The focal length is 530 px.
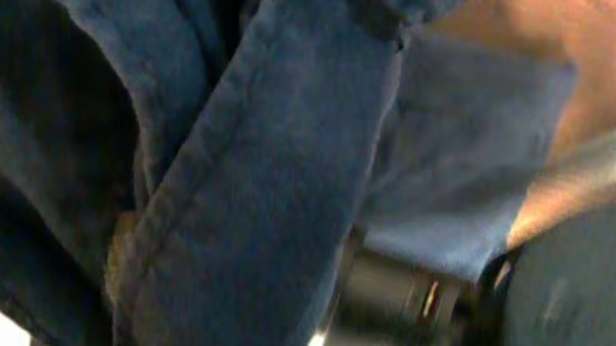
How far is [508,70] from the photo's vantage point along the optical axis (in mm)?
316

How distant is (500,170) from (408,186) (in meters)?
0.063

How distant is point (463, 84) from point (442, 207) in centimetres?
7.0

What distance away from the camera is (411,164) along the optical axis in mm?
304

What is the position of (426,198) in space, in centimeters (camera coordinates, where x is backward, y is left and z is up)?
(-31.3, -6.6, -1.5)

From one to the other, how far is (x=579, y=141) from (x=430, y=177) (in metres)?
0.110

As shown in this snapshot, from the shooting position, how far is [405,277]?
18.1 cm

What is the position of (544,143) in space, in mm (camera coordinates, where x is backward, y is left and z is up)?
(-342, -140, 17)

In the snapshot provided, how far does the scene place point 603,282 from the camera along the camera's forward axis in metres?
0.109

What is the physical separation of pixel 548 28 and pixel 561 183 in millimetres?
99

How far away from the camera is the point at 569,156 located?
355 millimetres

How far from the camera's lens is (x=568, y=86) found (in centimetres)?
33.8

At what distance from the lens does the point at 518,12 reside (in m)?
0.307

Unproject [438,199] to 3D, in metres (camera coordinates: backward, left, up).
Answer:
(-0.317, -0.074, -0.016)

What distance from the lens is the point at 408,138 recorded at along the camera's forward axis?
11.77 inches

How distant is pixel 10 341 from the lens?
252 mm
